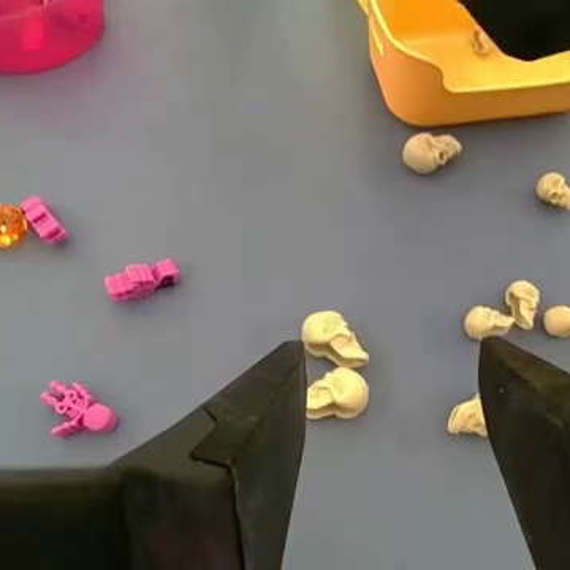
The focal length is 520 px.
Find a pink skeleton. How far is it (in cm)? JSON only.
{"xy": [75, 402], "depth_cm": 22.4}
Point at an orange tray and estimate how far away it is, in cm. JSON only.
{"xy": [447, 86], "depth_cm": 28.4}
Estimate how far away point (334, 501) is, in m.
0.22
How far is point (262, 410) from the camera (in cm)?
7.2
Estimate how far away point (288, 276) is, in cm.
26.9
